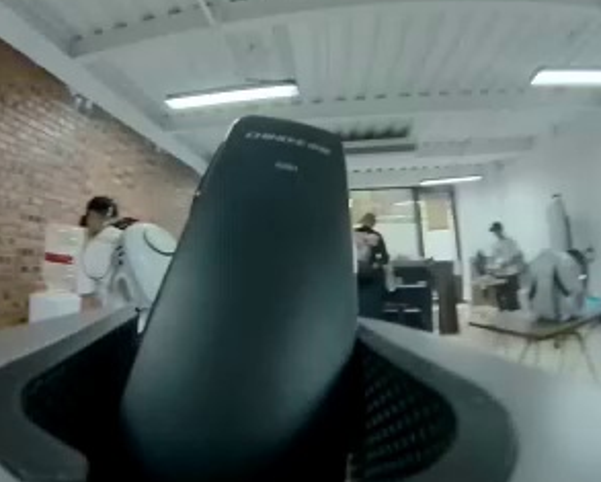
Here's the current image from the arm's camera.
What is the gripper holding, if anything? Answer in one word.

Nothing

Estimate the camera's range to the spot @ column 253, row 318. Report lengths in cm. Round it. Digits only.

9

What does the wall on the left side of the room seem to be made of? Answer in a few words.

Reddish-brown bricks

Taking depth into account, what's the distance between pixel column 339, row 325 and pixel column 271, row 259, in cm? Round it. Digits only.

3

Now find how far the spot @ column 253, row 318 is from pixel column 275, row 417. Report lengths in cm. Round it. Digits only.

3

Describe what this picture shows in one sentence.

A large dark gripper part fills the middle of the view, with a bright room behind it where a few people stand near tables and white equipment under ceiling lights.

